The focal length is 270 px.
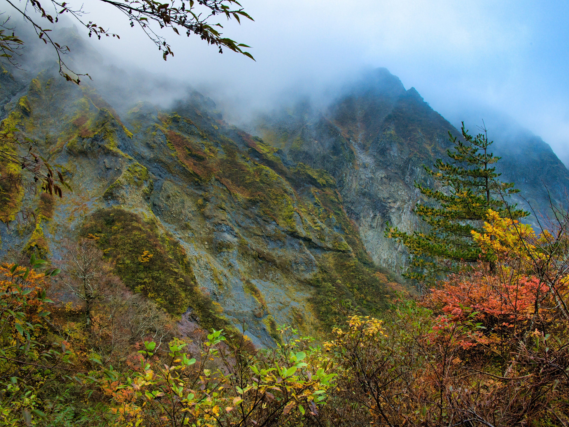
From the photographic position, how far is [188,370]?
380 cm

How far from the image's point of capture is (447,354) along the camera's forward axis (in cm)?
373

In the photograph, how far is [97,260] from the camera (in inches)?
780

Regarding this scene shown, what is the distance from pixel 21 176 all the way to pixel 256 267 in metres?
24.6

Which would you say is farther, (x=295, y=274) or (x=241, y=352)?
(x=295, y=274)

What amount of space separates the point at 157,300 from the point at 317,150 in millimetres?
55806

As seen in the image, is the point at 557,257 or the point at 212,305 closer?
the point at 557,257

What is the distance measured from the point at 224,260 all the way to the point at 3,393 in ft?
88.9

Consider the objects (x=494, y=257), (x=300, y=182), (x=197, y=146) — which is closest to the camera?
(x=494, y=257)

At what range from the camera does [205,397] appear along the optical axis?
9.26 feet

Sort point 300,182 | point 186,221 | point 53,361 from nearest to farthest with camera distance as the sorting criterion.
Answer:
point 53,361, point 186,221, point 300,182

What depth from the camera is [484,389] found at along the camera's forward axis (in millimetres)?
3703

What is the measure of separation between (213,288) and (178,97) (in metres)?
47.1

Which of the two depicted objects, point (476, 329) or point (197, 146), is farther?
point (197, 146)

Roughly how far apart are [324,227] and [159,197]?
1020 inches

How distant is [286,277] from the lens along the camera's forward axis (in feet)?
115

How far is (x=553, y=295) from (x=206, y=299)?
24.1 m

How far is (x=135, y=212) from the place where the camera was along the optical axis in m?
27.2

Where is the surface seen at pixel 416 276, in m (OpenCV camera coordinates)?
(6.48, 3.08, 13.58)

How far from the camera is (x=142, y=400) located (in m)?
5.40

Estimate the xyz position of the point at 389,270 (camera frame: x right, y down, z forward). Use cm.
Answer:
(1797, 985, 4743)

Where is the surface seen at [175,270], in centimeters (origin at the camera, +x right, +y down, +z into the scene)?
(-974, 503, 2434)

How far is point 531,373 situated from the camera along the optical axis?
2.93m
